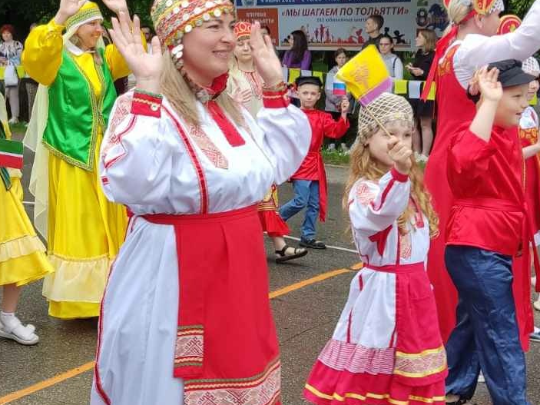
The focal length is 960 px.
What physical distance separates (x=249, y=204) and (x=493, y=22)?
7.63 feet

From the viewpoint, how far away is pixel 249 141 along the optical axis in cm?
307

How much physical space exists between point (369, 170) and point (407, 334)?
0.67m

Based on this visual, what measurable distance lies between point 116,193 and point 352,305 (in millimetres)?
1450

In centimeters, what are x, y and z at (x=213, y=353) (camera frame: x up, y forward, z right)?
(-46, 294, -18)

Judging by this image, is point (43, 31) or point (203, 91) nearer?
point (203, 91)

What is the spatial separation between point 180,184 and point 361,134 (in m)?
1.31

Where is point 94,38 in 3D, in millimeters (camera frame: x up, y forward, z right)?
(1032, 5943, -1109)

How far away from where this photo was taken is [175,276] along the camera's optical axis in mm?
2908

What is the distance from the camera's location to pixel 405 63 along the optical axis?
51.1ft

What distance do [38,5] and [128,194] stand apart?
16064 mm

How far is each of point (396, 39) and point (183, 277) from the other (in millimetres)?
12204

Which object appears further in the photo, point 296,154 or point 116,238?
point 116,238

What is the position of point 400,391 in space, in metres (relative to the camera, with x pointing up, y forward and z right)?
(-0.75, 3.86, 0.51)

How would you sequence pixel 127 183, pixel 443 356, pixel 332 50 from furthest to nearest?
pixel 332 50, pixel 443 356, pixel 127 183

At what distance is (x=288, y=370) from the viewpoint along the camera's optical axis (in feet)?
17.5

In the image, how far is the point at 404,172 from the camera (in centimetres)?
356

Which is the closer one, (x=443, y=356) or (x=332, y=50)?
(x=443, y=356)

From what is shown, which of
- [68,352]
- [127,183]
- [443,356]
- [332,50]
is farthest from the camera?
[332,50]

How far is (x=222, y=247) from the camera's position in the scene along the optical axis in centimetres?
292

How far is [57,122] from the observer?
5895 millimetres

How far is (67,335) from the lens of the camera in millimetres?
5862

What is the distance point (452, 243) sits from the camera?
4.36m
